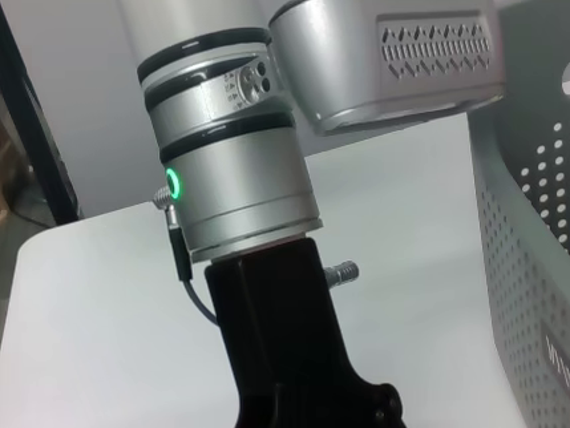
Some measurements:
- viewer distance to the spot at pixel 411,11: 298 millimetres
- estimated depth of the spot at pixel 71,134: 797 millimetres
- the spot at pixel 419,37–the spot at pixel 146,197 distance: 581 millimetres
